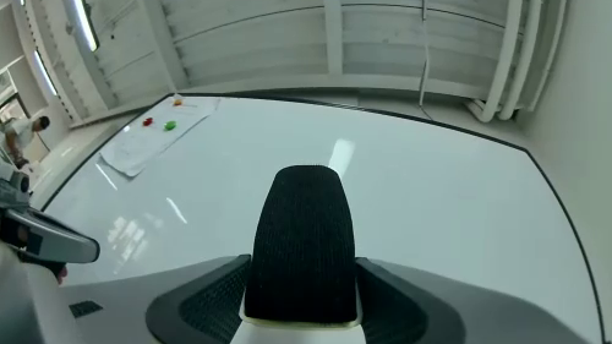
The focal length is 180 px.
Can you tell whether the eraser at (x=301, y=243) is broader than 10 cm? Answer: no
